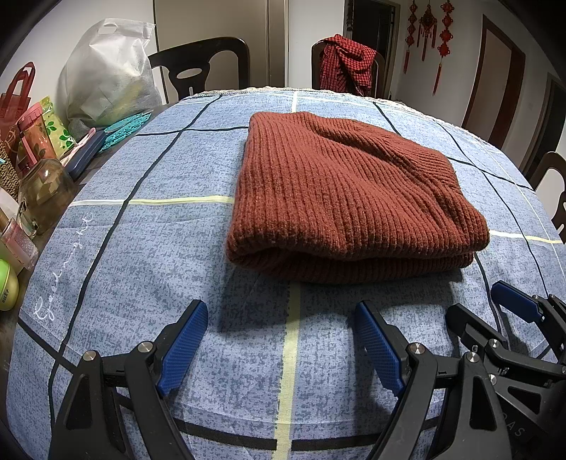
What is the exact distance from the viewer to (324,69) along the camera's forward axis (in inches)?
30.81

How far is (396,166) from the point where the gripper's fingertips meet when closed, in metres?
0.13

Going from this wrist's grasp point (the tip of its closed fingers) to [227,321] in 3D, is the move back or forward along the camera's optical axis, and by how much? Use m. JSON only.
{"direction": "back", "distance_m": 0.021}

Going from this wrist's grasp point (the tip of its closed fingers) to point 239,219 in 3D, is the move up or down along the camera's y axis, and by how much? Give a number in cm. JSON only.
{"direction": "up", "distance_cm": 4.5}

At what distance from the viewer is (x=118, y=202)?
0.17 m

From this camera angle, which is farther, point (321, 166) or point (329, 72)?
point (329, 72)

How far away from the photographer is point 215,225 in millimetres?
149

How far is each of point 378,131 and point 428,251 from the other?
148 millimetres

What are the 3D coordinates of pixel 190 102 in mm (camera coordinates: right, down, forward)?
(-189, -298, 361)

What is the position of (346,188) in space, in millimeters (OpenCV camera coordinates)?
(36, -29, 109)

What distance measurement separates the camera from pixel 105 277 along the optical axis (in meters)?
0.12

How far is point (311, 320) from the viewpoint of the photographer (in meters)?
0.11

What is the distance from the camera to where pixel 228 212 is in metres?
0.16

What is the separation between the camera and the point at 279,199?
9.7 cm

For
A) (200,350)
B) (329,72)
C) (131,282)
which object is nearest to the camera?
(200,350)

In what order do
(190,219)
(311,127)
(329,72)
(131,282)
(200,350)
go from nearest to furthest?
(200,350)
(131,282)
(190,219)
(311,127)
(329,72)

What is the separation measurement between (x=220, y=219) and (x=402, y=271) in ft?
0.42

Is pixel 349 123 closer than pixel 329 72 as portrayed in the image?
Yes

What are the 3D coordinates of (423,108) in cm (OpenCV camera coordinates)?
(176.7, -165.1, 185.2)

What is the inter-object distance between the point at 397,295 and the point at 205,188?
16.8 cm

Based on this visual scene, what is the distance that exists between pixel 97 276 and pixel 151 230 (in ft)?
0.19

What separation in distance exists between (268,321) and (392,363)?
0.217 ft

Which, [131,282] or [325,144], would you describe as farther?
[325,144]

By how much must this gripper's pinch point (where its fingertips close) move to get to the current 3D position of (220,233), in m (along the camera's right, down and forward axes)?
(-0.040, -0.041, 0.014)

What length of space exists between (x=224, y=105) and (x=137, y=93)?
0.34 metres

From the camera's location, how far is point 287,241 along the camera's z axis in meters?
0.09

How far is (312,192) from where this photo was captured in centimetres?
10.4
